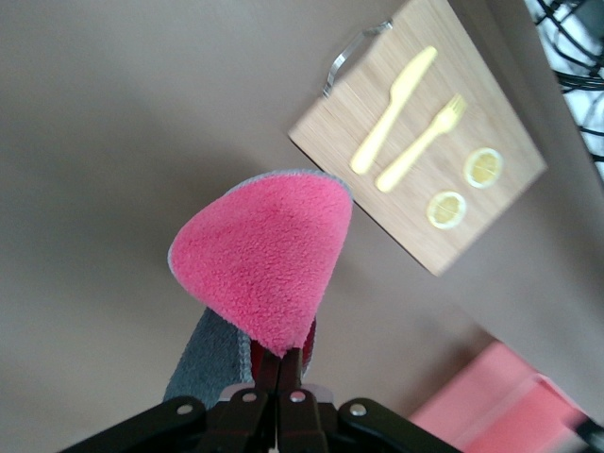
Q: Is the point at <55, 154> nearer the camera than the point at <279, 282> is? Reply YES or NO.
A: NO
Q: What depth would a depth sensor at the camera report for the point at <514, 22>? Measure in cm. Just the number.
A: 46.0
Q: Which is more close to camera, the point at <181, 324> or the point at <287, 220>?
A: point at <287, 220>
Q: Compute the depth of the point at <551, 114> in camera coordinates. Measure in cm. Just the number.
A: 53.0
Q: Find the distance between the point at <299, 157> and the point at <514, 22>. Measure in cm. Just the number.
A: 32.3
